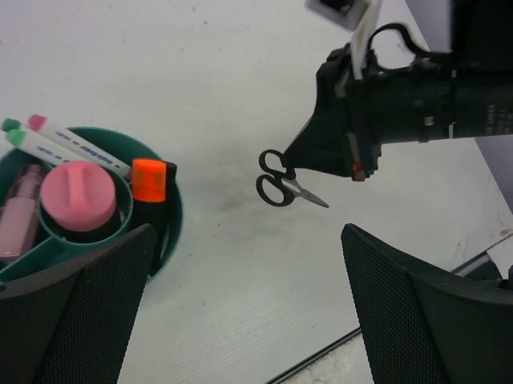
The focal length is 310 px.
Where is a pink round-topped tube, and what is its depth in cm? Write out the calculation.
Pixel: (77, 188)
Edge pixels: (78, 161), (78, 231)
Size in pixels = 231 - 161 = 70 px
True size ≈ 4.8 cm
Distance from the camera = focal length * true size / size in pixels = 310 * 4.8 / 70 = 21.3 cm
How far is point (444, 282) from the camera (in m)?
0.079
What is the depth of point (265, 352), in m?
0.363
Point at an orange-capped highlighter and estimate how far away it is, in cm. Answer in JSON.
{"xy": [148, 171], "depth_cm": 25.6}
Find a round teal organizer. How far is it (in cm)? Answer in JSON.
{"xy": [52, 250], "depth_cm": 22.9}
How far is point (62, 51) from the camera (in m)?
0.379
